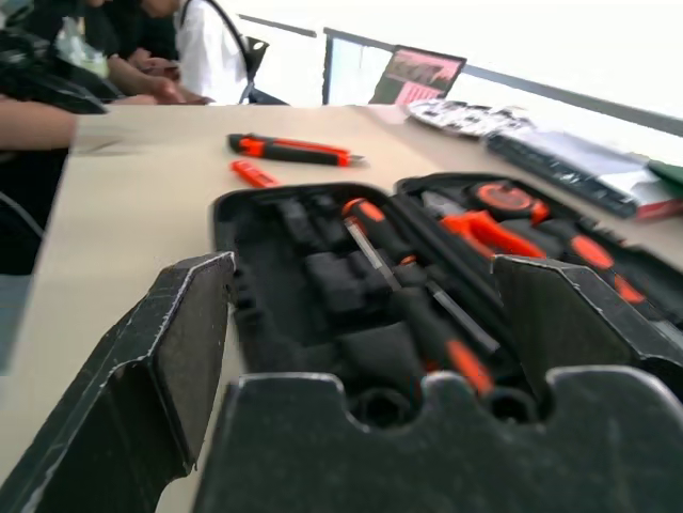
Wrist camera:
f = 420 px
the spot at pixel 590,213 z distance from camera (cm): 44
the spot at pixel 195,436 camera range (cm): 7
est. distance the spot at pixel 177,378 to the spot at pixel 508,267 (cm): 7
distance to the spot at pixel 526,162 minus distance to the spot at pixel 508,267 (cm): 42
